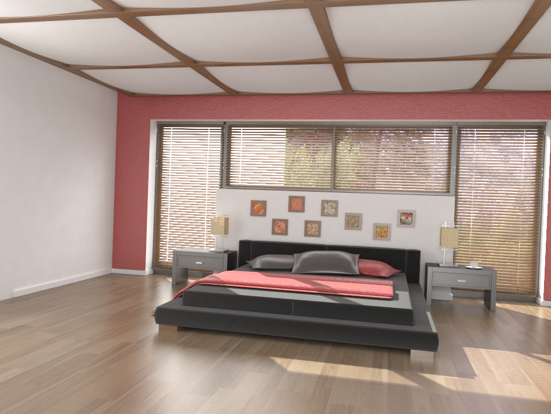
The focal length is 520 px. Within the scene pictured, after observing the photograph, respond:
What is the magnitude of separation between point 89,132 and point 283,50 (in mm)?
3185

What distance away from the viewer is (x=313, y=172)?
21.9 ft

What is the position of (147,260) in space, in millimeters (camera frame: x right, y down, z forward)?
(-1739, 725, 6997)

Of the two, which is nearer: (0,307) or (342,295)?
(342,295)

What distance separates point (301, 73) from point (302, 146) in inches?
63.2

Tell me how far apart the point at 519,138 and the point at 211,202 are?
3902 millimetres

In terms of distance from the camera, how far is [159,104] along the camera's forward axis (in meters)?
6.88

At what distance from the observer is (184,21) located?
12.3ft

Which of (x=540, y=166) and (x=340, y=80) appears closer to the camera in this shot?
(x=340, y=80)

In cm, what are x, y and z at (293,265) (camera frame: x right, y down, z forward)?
(19, 64, 568)

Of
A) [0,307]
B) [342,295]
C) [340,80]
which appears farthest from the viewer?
[340,80]

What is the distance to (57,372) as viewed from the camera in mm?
3091

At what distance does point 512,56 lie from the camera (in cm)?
436

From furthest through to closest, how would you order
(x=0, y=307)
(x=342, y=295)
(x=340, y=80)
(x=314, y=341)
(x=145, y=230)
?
(x=145, y=230)
(x=340, y=80)
(x=0, y=307)
(x=342, y=295)
(x=314, y=341)

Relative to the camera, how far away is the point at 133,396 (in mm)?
2778

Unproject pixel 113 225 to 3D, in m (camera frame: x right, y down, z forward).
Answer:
(-2.22, 0.25, 7.04)

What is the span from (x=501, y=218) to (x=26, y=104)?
17.9ft

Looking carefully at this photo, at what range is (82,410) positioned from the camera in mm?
2579

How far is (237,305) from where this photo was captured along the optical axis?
4164mm

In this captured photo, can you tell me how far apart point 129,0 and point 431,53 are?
8.00 ft

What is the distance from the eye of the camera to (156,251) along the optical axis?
7.10 metres

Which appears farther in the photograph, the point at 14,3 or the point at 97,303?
the point at 97,303

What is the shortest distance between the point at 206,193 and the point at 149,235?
977 millimetres
